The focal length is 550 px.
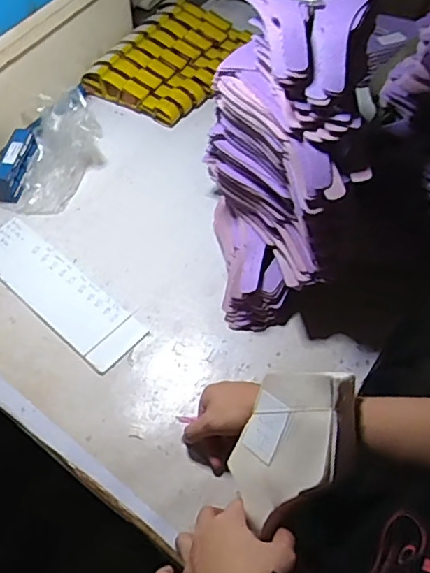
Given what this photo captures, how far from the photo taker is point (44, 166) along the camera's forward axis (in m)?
0.905

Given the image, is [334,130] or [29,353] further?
[29,353]

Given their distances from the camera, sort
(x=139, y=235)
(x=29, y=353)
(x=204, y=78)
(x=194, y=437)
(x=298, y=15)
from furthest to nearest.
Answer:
(x=204, y=78) > (x=139, y=235) > (x=29, y=353) > (x=194, y=437) > (x=298, y=15)

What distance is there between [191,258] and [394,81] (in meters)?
0.415

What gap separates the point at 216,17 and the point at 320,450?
0.931 metres

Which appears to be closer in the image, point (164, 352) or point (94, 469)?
point (94, 469)

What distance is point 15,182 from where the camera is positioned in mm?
918

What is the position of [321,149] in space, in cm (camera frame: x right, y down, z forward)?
(11.7, -15.2, 60.8)

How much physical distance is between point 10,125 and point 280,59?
0.592 meters

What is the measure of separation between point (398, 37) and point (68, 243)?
717 millimetres

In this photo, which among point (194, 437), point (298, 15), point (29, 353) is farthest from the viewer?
point (29, 353)

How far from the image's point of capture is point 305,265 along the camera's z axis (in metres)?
0.709

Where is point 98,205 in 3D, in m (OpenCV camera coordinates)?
(-0.200, -0.138, 0.916)

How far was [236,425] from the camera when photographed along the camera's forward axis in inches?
25.50

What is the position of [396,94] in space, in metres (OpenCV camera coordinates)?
(0.272, -0.289, 0.831)

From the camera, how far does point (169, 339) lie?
2.544ft

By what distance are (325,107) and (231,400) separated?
353 millimetres

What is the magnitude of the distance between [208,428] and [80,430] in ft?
0.558

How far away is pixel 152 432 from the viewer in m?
0.706

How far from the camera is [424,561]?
348 mm

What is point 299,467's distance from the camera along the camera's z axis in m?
0.520

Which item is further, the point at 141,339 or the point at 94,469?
the point at 141,339

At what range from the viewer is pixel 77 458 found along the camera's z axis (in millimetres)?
678
